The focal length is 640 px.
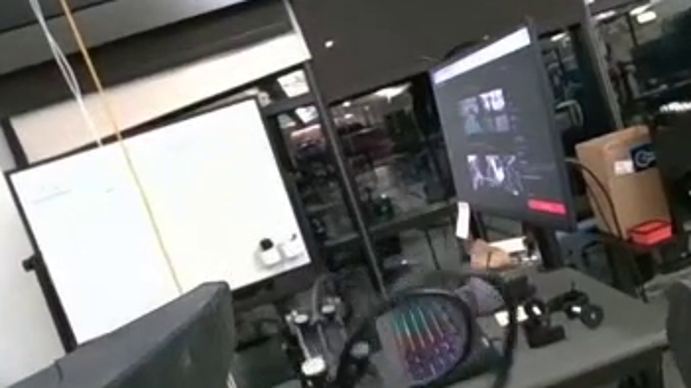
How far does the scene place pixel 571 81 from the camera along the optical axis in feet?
11.667

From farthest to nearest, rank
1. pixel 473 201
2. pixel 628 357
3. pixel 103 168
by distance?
pixel 103 168 > pixel 473 201 > pixel 628 357

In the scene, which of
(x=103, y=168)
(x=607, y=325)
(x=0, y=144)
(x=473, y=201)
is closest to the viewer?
(x=607, y=325)

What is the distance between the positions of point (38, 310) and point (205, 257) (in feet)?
3.083

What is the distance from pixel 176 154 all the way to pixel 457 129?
2098 mm

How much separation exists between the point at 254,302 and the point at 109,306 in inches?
27.20

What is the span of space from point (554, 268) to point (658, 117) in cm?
99.2

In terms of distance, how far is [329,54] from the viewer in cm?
356.4

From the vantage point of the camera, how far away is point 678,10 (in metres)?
3.538

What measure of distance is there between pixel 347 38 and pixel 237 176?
1.026 m

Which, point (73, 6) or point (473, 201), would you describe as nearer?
point (473, 201)

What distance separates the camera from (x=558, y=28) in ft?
11.639

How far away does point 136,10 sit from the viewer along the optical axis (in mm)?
3554

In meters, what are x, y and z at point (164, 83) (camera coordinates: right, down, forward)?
(-0.982, -0.603, 3.598)

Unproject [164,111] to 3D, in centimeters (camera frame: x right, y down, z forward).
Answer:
(-98.3, -45.3, 360.2)

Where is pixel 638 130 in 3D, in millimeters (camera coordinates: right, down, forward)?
(1053, -226, 2202)

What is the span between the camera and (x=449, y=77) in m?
1.299

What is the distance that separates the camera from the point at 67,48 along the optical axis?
3.562 meters

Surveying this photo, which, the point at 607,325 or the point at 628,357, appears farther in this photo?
the point at 607,325

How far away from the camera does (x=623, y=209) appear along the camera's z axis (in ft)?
7.256

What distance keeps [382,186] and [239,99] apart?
934 mm

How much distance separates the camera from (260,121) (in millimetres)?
3161

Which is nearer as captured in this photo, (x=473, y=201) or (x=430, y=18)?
(x=473, y=201)
